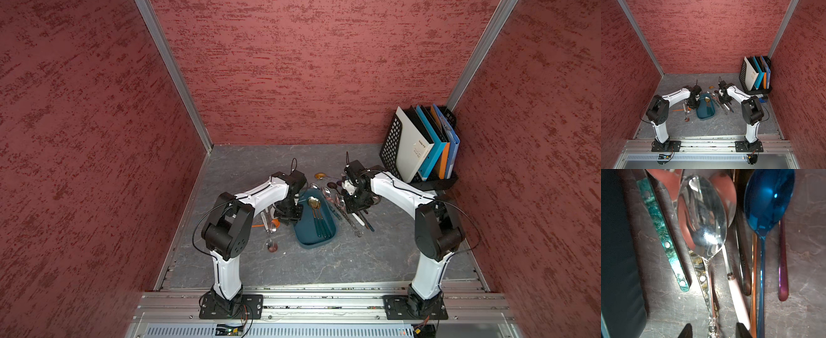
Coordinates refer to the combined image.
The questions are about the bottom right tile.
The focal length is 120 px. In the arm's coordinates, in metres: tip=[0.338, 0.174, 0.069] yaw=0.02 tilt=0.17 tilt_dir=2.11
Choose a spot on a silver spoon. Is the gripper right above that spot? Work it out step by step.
Silver spoon: at (702, 221)
Where the gripper would land: (718, 291)
Offset right in the picture ≈ -0.011 m
Offset up in the picture ≈ 0.079 m
Picture right, in the arm's axes = (cos(yaw), sin(yaw)) = (cos(0.02), sin(0.02)) = (1.000, 0.020)
Picture up, in the arm's axes = (-sin(yaw), cos(yaw)) = (-0.020, 1.000)
Move = offset right × picture right + offset up × picture up = -0.011 × (1.000, 0.020) + 0.079 × (-0.020, 1.000) = (-0.013, 0.079) m
Goal = tip + move = (0.338, 0.174) + (-0.013, 0.079) = (0.325, 0.253) m
Distance to move = √((-0.013)² + 0.079²) = 0.080 m
Lined up (within 0.02 m)? 0.080 ≥ 0.02, so no
